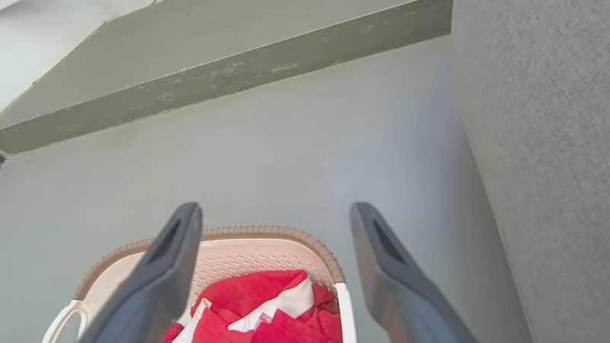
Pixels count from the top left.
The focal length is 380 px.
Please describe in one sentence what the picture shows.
The picture shows a pale pink basket holding red and white fabric on a grey surface, with two gripper fingers in the foreground, a raised grey ledge behind and a grey textured object on the right.
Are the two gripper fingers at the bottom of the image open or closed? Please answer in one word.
Open
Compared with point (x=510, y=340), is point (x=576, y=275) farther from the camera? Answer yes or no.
No
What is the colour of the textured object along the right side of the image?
Grey
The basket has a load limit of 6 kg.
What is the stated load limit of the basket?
6 kg
